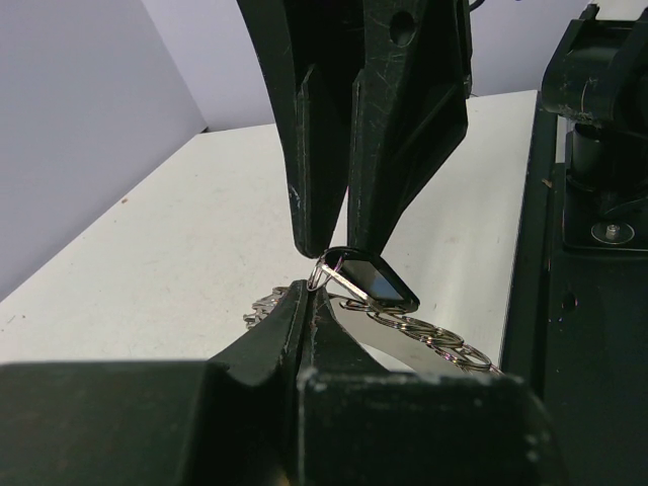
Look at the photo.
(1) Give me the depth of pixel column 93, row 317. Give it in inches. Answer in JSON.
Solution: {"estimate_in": 19.4}
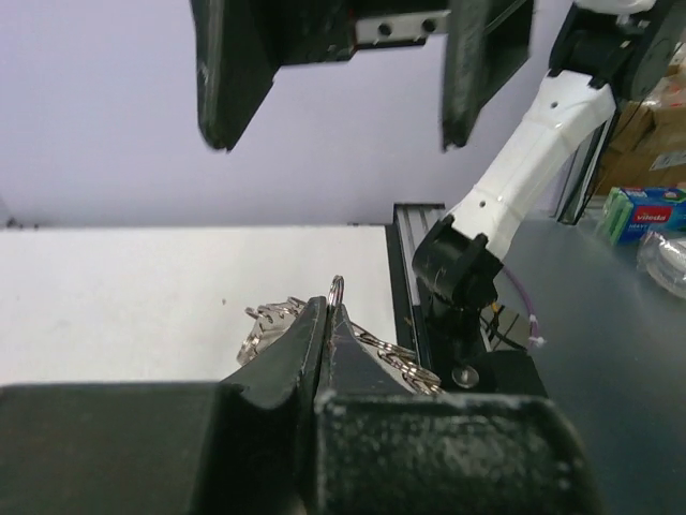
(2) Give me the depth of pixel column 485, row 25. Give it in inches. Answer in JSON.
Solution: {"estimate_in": 4.9}
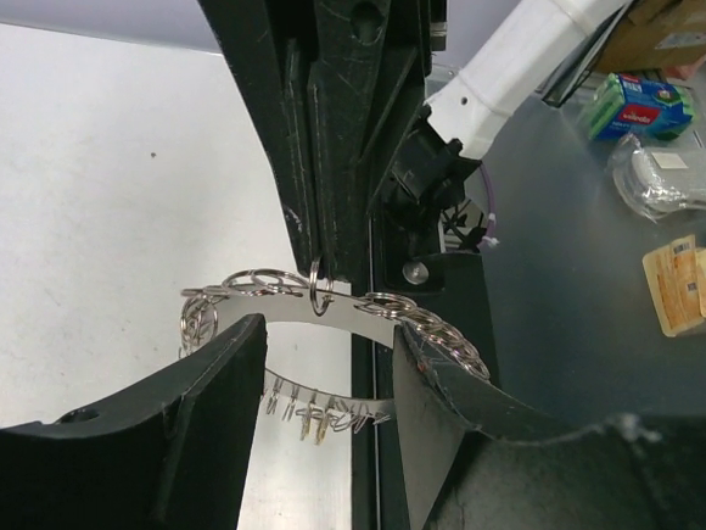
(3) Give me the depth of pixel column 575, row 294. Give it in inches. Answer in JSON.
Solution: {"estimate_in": 23.0}
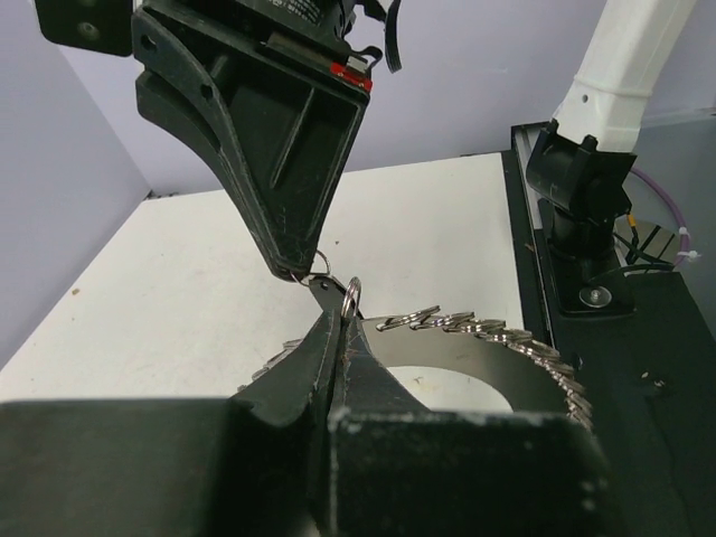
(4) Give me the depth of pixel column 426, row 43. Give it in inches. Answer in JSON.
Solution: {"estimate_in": 26.0}
